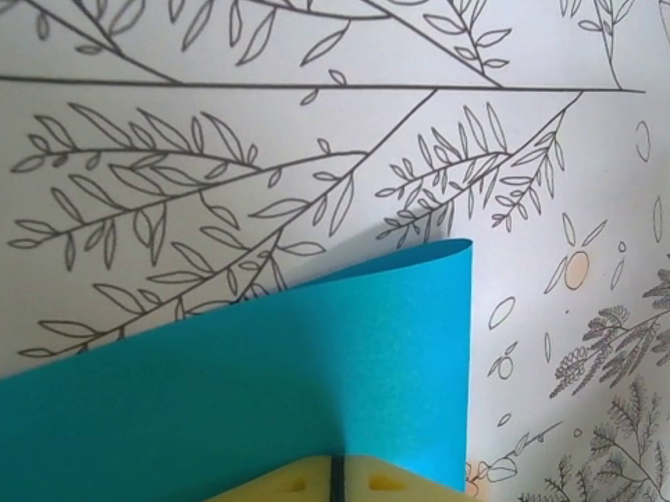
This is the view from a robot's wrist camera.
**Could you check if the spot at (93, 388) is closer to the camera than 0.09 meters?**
Yes.

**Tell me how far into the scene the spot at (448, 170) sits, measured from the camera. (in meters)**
It's about 0.093 meters away.

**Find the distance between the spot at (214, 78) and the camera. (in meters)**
Somewhere near 0.066 meters.

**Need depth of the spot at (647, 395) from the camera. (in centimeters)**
It's about 16.2 centimeters away.

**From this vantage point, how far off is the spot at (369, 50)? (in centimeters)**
Depth: 7.8 centimeters.

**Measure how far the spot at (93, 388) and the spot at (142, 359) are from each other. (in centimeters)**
About 0.7 centimeters, straight-line.

